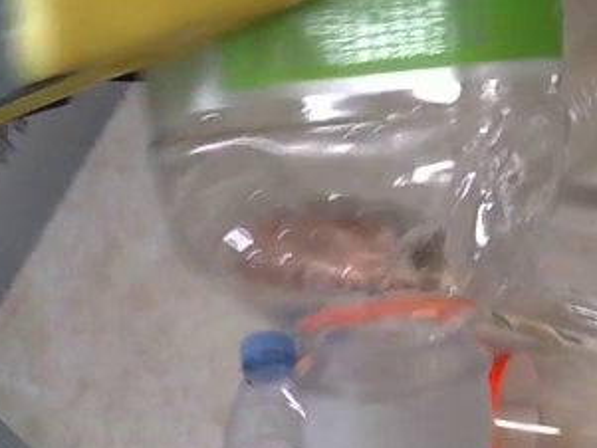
Give the 3D distance separating the spot at <100, 324> and the spot at <399, 80>. Round it. Reply in plain English. Measured point to point, the spot at <100, 324> and the spot at <399, 80> are 56 cm apart.
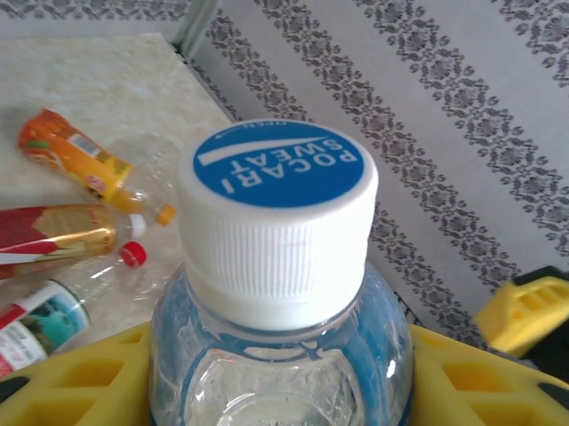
Give the 3D distance separating the spot at <467, 334> and the spot at <527, 103>. Round it. Reply in plain English. Measured point to point, the spot at <467, 334> and the spot at <527, 103> are 46 cm apart.
